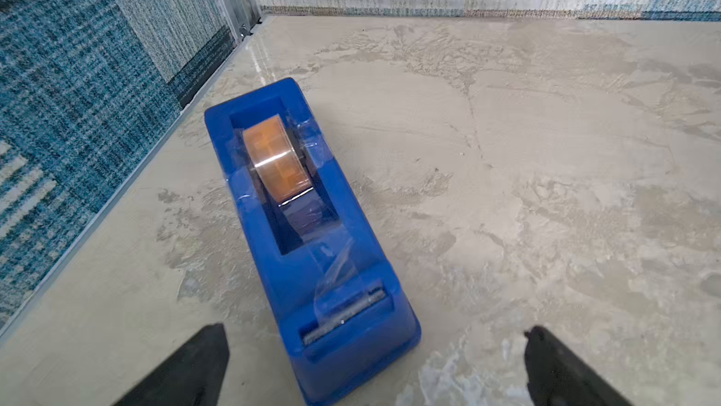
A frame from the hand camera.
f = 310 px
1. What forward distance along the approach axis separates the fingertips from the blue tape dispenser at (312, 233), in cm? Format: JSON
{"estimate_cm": 5.3}
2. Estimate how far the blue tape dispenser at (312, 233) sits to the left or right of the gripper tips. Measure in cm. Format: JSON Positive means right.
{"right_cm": -3.0}
